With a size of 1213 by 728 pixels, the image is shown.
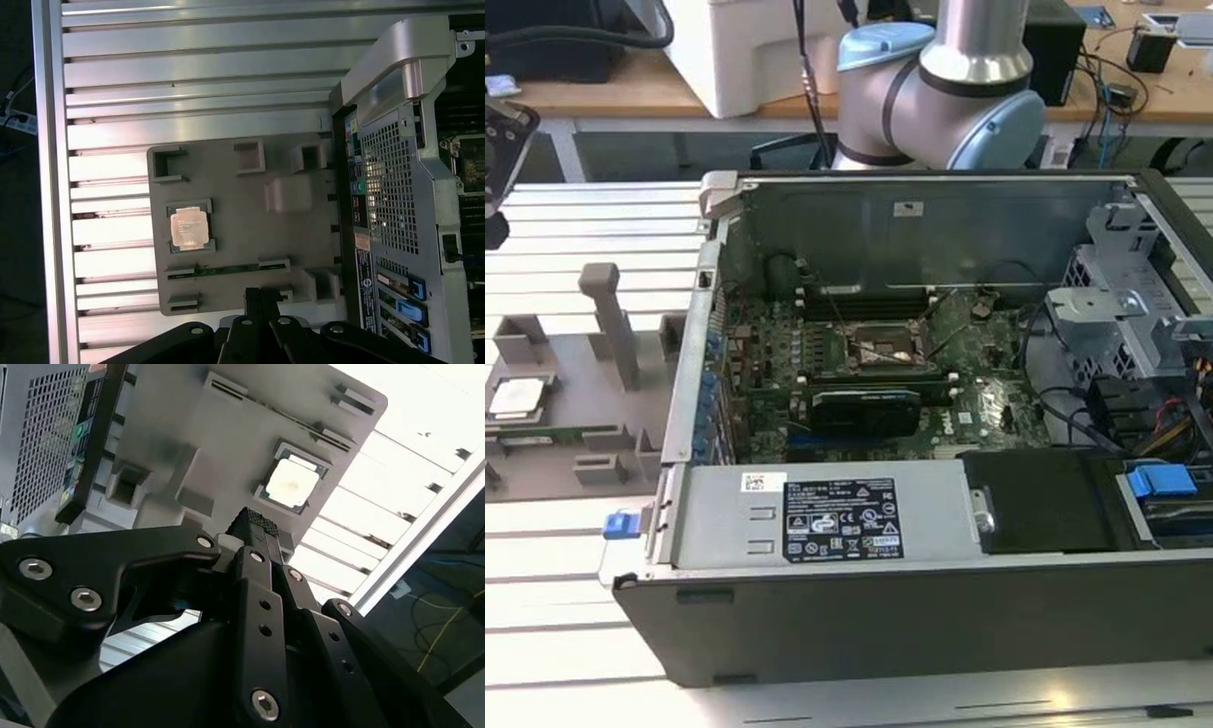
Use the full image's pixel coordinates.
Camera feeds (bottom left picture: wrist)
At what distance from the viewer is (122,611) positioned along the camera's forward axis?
0.316ft

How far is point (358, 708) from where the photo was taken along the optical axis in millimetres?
75

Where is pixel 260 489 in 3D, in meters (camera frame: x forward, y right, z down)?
(0.356, 0.018, -0.056)

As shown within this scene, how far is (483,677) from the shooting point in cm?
165.3

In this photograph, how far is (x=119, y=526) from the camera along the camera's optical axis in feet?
1.318

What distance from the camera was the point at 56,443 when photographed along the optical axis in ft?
0.866

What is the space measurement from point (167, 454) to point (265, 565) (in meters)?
0.260

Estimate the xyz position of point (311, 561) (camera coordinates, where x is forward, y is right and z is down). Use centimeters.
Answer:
(42.3, 8.2, 1.9)

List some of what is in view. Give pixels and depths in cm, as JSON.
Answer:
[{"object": "cpu", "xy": [293, 483], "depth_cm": 34.9}]

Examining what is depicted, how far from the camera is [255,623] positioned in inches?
3.38

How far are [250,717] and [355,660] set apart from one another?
0.042 metres

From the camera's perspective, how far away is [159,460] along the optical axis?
0.353 meters

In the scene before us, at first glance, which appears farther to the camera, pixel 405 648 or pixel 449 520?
pixel 405 648

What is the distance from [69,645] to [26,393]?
0.183 m

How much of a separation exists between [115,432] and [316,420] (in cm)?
19.5

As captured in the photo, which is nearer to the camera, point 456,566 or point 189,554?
point 189,554

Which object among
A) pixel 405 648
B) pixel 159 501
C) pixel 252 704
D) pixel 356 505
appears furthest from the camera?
pixel 405 648

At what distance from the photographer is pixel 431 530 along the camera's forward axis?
0.397 metres
